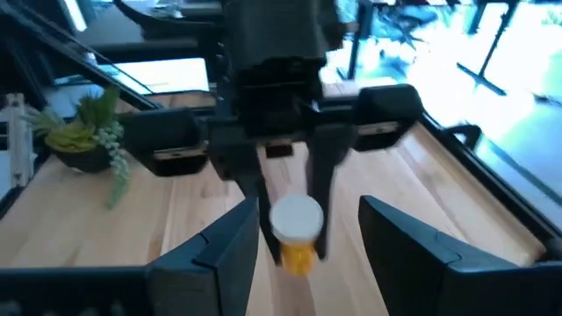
forward reach from fingertips to the pale yellow medicine bottle	0.02 m
Up/down to aim the jaws at the pale yellow medicine bottle (camera frame)	down
